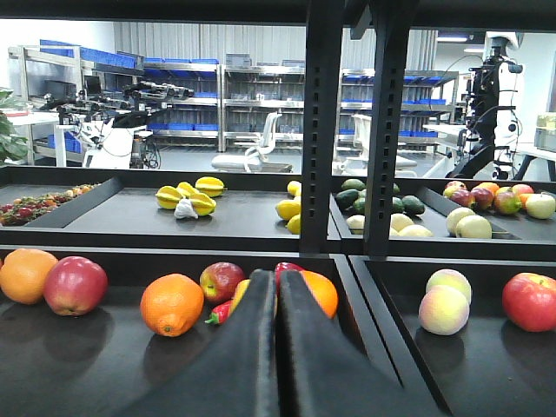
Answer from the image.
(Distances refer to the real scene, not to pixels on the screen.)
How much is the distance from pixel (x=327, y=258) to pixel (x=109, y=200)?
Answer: 0.885 metres
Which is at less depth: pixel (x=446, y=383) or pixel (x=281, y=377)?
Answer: Pixel (x=281, y=377)
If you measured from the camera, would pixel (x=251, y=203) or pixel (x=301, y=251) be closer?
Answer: Pixel (x=301, y=251)
